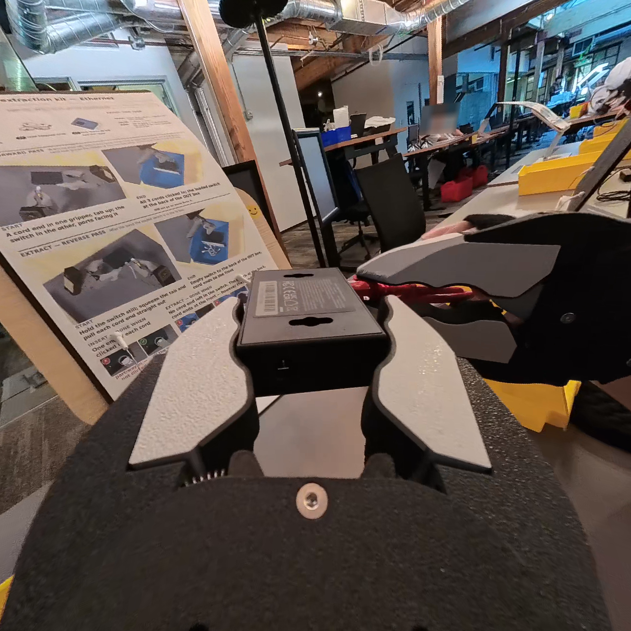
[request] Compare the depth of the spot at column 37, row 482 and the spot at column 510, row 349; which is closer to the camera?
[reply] The spot at column 510, row 349
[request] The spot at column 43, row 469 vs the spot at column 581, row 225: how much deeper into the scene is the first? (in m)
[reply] 1.352m
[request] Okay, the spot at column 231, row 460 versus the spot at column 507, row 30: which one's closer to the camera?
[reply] The spot at column 231, row 460
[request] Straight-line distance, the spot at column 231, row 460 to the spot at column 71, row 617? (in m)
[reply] 0.029m
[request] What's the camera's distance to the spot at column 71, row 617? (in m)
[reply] 0.037m
